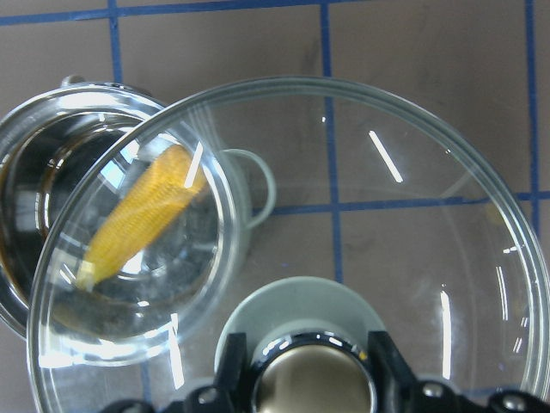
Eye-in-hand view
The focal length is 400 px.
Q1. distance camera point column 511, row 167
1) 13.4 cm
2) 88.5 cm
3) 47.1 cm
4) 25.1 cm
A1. 3

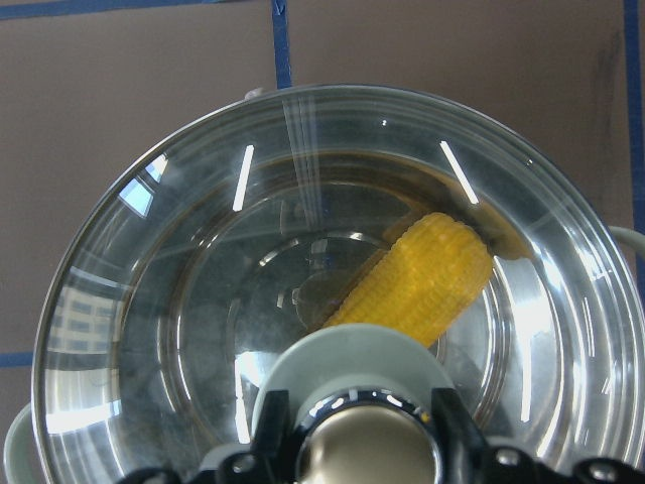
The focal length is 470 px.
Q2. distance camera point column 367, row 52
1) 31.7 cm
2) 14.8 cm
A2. 1

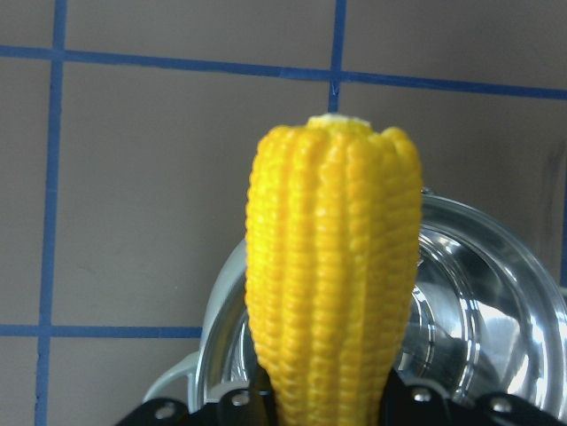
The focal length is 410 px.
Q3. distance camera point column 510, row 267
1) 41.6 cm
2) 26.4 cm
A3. 2

